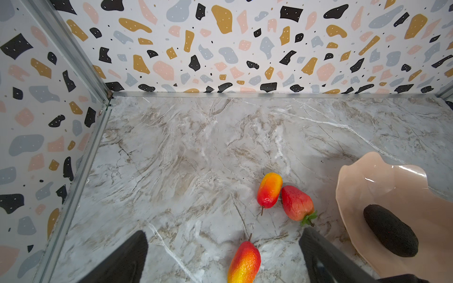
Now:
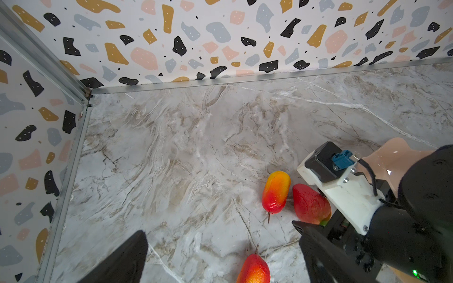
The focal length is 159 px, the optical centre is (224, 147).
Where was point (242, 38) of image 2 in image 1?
[247, 62]
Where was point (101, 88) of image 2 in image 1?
[121, 91]
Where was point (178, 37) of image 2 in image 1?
[194, 56]
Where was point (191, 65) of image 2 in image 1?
[203, 79]
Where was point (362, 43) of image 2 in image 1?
[347, 75]
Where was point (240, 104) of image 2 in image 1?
[242, 115]
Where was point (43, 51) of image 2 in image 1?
[82, 56]
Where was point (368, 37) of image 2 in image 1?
[352, 71]
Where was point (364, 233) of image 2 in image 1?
moved
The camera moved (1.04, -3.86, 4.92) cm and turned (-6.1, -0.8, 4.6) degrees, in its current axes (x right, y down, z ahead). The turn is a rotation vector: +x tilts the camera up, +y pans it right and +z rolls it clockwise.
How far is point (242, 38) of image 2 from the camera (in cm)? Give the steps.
In image 1: (247, 62)
Lens distortion: small, but non-square pixels can throw off triangulation
Estimated depth ≈ 38.6 cm
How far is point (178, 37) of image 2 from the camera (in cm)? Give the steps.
In image 1: (194, 56)
Lens distortion: small, but non-square pixels can throw off triangulation
Estimated depth ≈ 36.5 cm
